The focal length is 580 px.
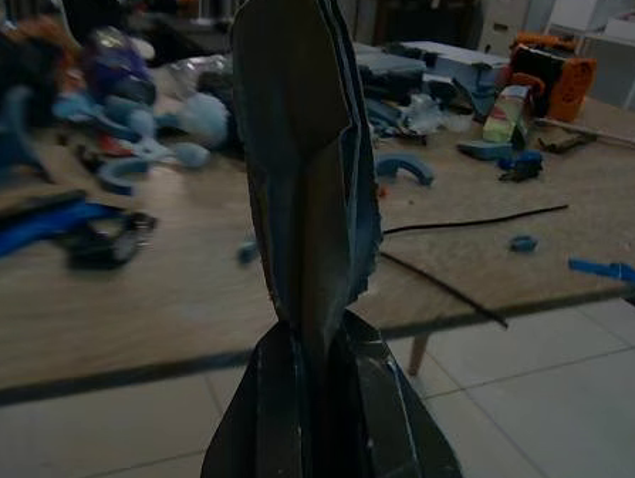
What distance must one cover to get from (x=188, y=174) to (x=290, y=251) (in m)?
0.433

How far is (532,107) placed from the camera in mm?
740

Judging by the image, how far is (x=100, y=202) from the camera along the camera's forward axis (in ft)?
1.485

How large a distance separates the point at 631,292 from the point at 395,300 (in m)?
0.170

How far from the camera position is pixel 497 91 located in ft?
2.527

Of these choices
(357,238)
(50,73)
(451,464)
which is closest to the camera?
(451,464)

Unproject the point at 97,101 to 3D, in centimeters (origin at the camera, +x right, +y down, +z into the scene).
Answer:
(-22.4, -13.9, 58.6)

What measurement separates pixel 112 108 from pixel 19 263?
24.9cm

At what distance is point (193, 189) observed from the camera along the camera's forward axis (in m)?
0.488

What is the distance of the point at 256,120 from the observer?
0.375 feet

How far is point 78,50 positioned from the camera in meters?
0.619

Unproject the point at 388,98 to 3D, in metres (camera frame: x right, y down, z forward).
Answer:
(0.084, -0.166, 0.714)

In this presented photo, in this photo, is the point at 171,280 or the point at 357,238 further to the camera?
the point at 171,280

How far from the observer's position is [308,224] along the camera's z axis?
0.102 meters

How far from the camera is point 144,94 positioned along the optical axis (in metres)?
0.579

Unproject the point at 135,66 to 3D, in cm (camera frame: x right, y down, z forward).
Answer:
(-18.6, -17.7, 59.5)

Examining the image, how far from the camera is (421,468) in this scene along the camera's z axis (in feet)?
0.229

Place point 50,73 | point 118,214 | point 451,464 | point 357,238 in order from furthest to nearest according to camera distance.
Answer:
point 50,73
point 118,214
point 357,238
point 451,464

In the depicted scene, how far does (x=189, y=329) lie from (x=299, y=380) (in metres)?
0.251

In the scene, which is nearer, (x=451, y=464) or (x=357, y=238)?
(x=451, y=464)

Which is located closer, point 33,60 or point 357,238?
point 357,238

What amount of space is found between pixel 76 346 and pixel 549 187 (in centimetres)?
45.0

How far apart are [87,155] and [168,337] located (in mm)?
275
